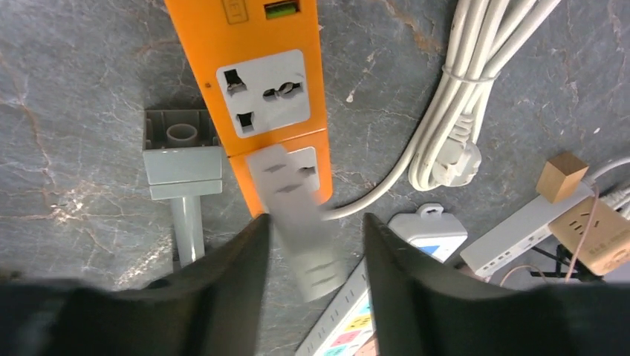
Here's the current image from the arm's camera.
Query: In OpenGL-style texture coordinates with v = 0 at the bottom of the image, which has the greater v, the orange power strip at pixel (252, 44) or the grey plug at pixel (316, 259)?
Result: The orange power strip.
Query: Between the grey bracket at pixel (182, 165) and the image centre, which has the smaller pixel x-coordinate, the centre or the object?
Result: The object.
